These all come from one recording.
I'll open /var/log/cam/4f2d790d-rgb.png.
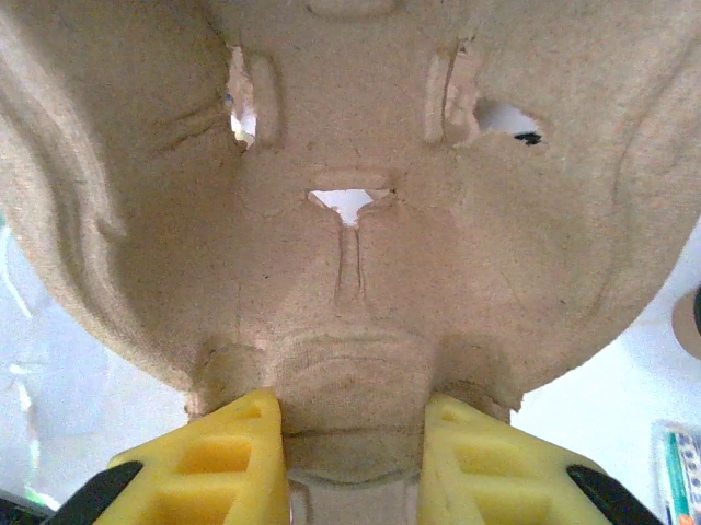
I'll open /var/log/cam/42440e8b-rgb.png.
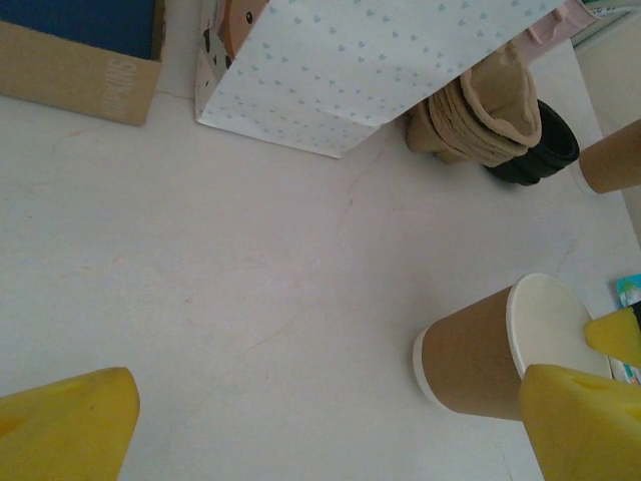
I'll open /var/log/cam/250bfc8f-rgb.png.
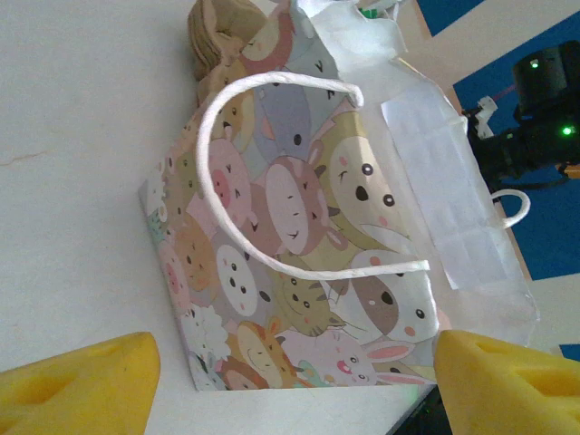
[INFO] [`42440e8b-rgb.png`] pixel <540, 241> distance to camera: 44.0 centimeters
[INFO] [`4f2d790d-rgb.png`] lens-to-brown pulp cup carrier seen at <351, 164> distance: 10.5 centimeters
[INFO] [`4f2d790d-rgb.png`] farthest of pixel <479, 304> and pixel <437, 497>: pixel <479, 304>
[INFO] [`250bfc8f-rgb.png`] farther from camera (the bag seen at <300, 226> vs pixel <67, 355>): the bag seen at <300, 226>
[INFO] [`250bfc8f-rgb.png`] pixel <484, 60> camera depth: 68.1 centimeters
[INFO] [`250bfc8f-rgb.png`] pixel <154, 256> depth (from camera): 35.1 centimeters
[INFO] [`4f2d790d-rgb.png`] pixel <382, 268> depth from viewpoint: 9.2 centimeters
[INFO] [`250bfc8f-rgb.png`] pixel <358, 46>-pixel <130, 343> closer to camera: pixel <130, 343>
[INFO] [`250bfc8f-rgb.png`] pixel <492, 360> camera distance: 7.2 centimeters
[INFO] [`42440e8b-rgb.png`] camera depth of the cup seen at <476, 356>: 22.6 centimeters
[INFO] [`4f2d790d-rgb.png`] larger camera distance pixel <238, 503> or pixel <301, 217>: pixel <301, 217>
